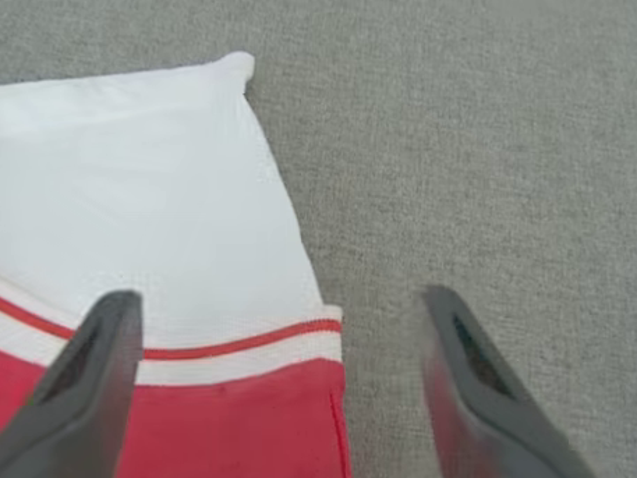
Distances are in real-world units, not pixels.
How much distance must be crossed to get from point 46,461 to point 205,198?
0.153m

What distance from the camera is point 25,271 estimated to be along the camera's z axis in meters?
0.203

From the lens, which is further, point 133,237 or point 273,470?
point 133,237

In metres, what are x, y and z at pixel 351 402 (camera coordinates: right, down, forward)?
(0.010, 0.049, 0.202)

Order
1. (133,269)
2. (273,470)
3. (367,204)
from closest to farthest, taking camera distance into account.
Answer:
(273,470), (133,269), (367,204)

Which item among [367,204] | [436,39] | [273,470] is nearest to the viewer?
[273,470]

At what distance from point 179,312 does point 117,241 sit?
0.103 feet

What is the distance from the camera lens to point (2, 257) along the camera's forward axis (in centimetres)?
20.3

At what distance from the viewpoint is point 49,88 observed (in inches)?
9.38

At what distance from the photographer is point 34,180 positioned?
21.9 centimetres

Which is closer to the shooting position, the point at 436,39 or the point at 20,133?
the point at 20,133

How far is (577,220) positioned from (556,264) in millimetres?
21

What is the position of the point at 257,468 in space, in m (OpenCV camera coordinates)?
(-0.017, 0.063, 0.181)

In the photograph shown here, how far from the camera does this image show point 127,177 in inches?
8.83

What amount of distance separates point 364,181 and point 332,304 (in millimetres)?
49

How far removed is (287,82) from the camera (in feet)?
0.852

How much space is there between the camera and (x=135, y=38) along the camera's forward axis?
10.28 inches

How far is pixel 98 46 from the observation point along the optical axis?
10.09 inches

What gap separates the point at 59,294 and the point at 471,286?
0.430 feet

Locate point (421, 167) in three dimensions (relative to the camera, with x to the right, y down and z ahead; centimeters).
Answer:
(3.7, -2.5, 24.8)

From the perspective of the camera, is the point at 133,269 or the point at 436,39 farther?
the point at 436,39

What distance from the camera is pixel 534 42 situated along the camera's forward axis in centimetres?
29.4
